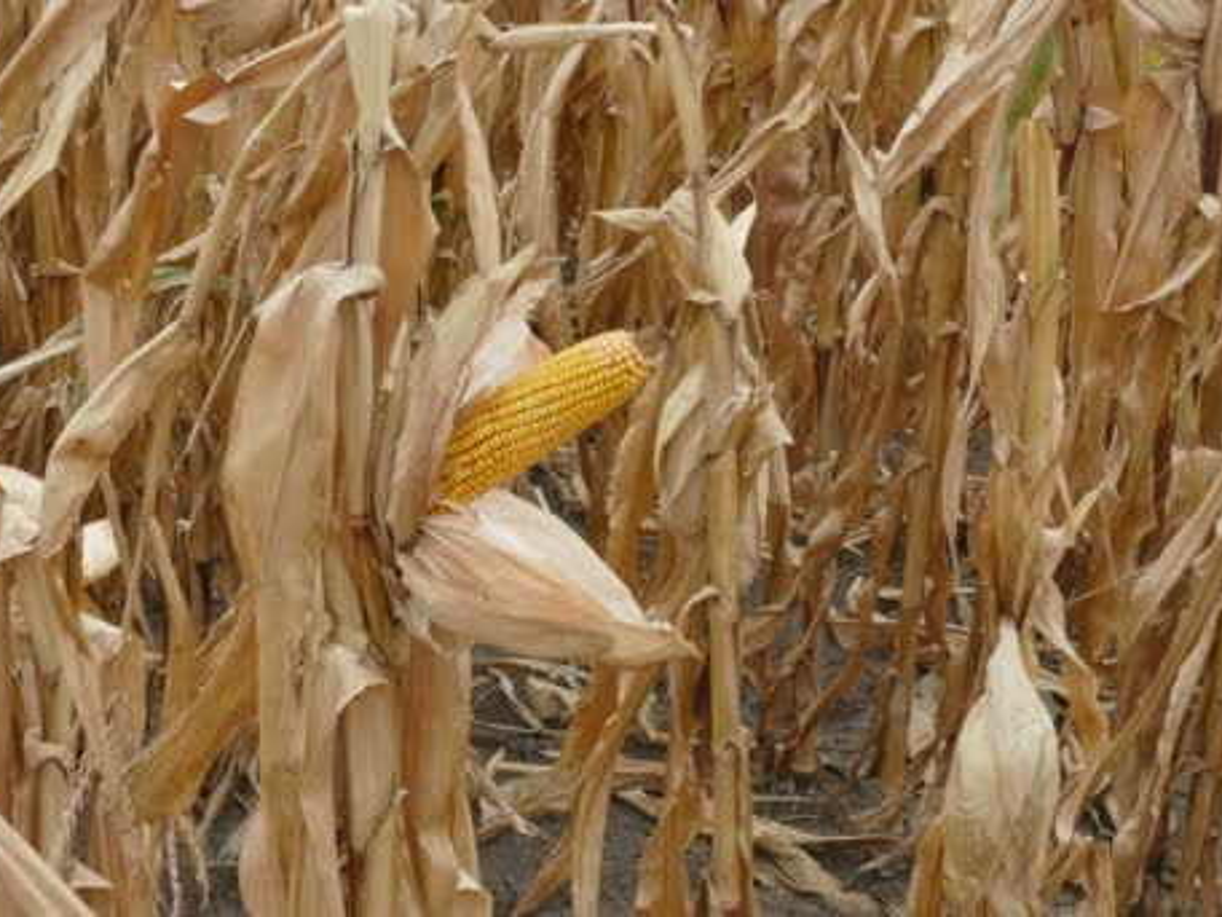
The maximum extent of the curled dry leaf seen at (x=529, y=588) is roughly 17 centimeters.
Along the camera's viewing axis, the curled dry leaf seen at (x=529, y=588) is 206 centimeters out.
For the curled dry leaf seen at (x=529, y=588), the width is 8 centimeters.
